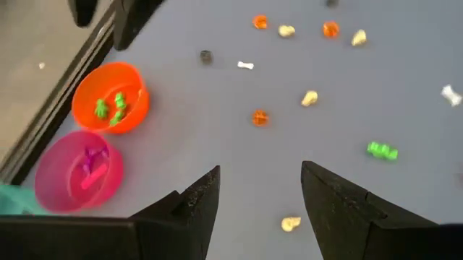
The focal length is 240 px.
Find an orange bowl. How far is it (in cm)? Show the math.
Pixel: (114, 78)
Opposite edges: (73, 97), (148, 97)
Apparent size = 148 − 73 = 75 px
Actual size ≈ 12.0 cm
Depth = focal length × actual size ÷ apparent size = 240 × 12.0 ÷ 75 = 38.4 cm
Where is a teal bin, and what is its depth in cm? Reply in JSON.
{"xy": [18, 201], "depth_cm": 29.5}
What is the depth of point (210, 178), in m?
0.085
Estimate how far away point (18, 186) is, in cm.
37.7
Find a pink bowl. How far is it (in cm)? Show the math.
Pixel: (79, 173)
Opposite edges: (37, 171), (122, 171)
Apparent size = 122 − 37 = 85 px
Actual size ≈ 11.9 cm
Depth = focal length × actual size ÷ apparent size = 240 × 11.9 ÷ 85 = 33.6 cm
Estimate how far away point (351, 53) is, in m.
0.355
